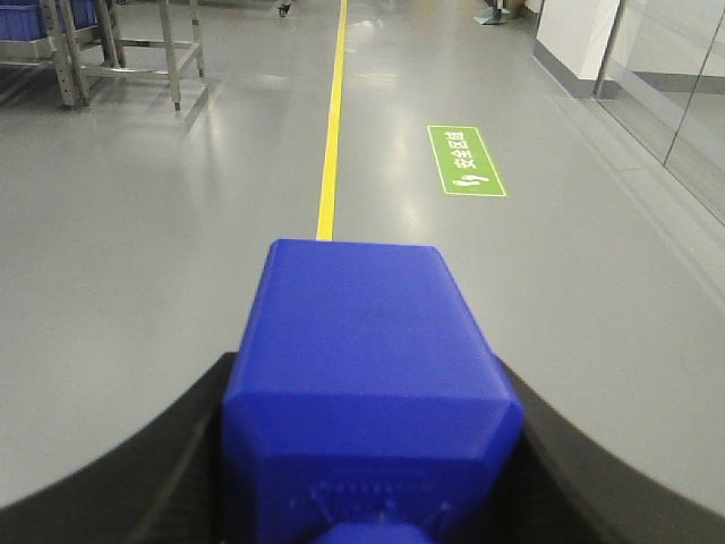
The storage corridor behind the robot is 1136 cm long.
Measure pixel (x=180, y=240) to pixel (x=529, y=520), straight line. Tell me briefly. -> Straight line: 6.5 feet.
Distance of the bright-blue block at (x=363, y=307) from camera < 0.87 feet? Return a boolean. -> true
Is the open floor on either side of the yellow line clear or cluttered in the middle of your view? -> The floor on both sides of the line is clear.
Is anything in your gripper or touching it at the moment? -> A blue block-like object sits right in front of the camera between dark, blurry shapes, but I can't tell for sure whether it is being held or is part of the gripper.
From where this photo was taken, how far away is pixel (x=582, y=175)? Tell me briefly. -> Approximately 8.5 feet.
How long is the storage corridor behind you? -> The storage corridor behind me is 1136 cm long.
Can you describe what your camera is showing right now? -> A large blue block-like object fills the lower middle of the view with dark shapes beside it, in front of a shiny grey floor with a yellow line, a green floor sign with white Chinese characters, and a metal rack with blue bins in the back left.
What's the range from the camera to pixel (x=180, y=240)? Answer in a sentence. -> I'd estimate 6.4 feet.
